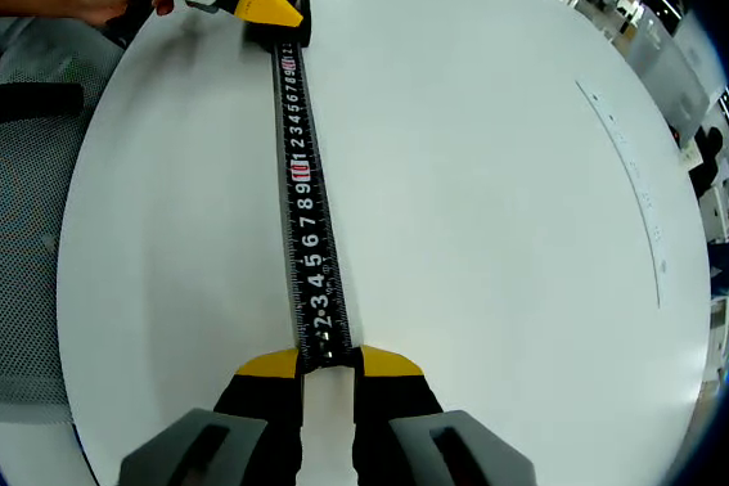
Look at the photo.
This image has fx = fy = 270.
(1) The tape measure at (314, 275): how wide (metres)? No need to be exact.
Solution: 0.02 m
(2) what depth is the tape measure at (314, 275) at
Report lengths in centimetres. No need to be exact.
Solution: 12 cm
